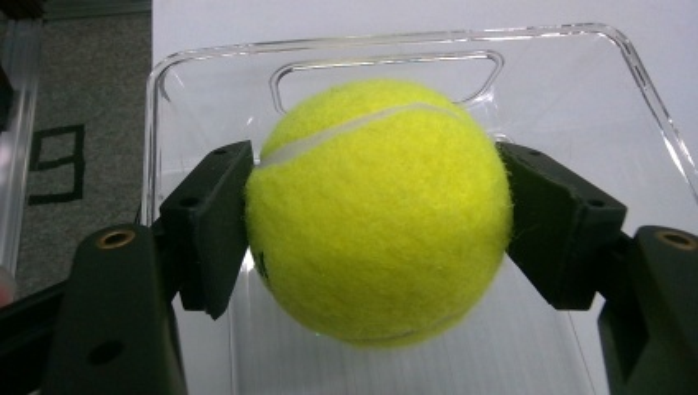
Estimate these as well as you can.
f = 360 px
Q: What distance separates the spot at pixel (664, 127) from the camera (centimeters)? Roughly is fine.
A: 11 centimeters
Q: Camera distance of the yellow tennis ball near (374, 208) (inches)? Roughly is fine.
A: 3 inches
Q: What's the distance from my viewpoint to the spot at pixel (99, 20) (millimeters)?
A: 1015 millimeters
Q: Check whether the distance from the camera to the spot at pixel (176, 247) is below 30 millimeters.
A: No
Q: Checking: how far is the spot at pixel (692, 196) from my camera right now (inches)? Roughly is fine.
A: 4 inches
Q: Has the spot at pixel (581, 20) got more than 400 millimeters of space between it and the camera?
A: No
